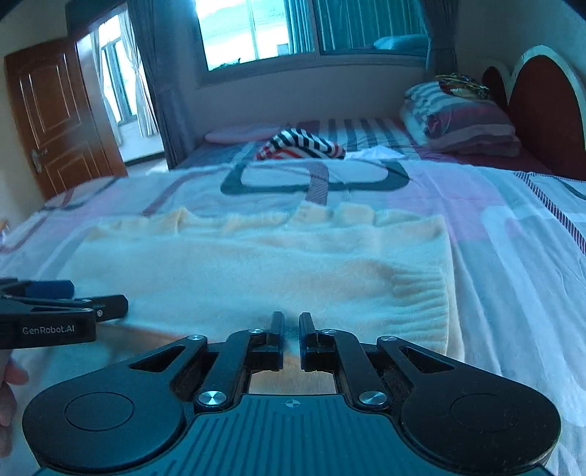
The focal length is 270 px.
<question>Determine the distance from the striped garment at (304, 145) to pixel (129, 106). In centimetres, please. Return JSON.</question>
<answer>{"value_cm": 393.9}</answer>
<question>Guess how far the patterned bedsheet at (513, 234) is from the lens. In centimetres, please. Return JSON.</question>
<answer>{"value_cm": 21.2}</answer>
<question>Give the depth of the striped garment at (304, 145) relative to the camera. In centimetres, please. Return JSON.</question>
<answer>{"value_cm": 80.6}</answer>
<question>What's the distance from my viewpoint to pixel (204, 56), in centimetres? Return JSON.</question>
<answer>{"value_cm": 153.3}</answer>
